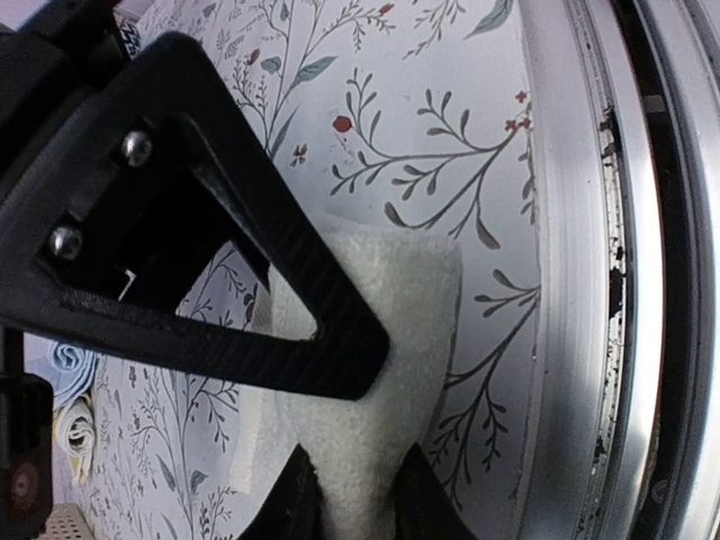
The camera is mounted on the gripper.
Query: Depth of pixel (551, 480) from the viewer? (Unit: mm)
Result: Around 89 mm.
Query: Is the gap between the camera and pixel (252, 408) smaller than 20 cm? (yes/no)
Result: yes
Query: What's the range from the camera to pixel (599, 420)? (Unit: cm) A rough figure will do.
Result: 9 cm.
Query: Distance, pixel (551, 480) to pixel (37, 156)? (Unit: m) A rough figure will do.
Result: Roughly 0.15 m in a straight line.
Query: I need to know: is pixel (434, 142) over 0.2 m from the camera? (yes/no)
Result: no
